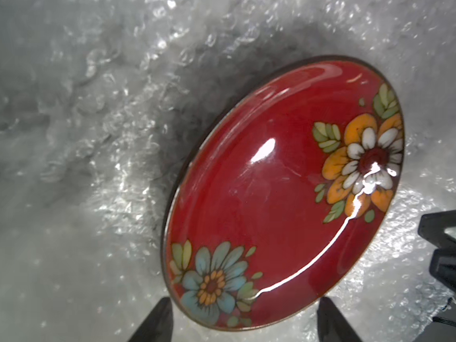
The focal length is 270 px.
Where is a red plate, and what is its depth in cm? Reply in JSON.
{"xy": [288, 185], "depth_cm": 15.0}
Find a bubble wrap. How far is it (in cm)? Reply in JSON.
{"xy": [54, 43], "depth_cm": 8.8}
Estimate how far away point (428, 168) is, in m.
0.239
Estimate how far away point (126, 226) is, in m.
0.126
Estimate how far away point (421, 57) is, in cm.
17.5
